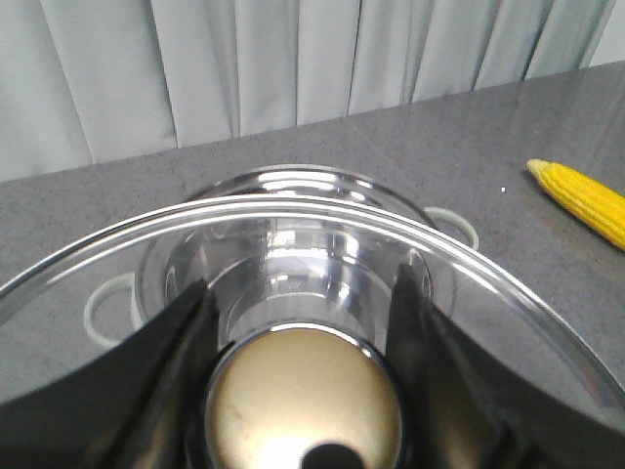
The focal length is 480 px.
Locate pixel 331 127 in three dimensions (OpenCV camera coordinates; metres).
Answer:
(0.029, -0.138, 0.771)

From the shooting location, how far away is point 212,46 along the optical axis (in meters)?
0.627

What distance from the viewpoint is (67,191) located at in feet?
2.029

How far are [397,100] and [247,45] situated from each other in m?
0.301

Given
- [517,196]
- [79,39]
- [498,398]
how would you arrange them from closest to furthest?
[498,398] < [79,39] < [517,196]

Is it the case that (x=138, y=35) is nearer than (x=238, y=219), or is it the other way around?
(x=238, y=219)

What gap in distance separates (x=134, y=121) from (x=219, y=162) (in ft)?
0.406

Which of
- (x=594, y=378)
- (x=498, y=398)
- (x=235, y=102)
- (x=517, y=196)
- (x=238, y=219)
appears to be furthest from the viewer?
(x=235, y=102)

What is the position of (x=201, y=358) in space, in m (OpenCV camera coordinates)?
(-0.024, 0.032, 0.105)

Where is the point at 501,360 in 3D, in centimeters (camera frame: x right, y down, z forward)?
(15.0, 11.8, 38.6)

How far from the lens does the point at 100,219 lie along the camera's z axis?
0.580 meters

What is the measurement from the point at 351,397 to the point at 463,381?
0.024m

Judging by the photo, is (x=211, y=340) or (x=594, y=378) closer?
(x=211, y=340)

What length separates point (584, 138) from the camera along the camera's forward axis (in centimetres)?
77.1

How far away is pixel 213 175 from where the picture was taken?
2.152ft

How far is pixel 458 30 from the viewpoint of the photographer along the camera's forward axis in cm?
78.6

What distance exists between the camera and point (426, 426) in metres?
0.093

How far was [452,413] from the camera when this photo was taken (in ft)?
0.275

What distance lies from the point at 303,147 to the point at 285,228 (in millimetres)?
543

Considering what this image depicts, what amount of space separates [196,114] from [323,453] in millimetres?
644

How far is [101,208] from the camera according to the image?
594 millimetres

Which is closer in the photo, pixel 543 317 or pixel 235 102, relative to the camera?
pixel 543 317

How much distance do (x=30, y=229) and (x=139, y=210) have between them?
12.0cm
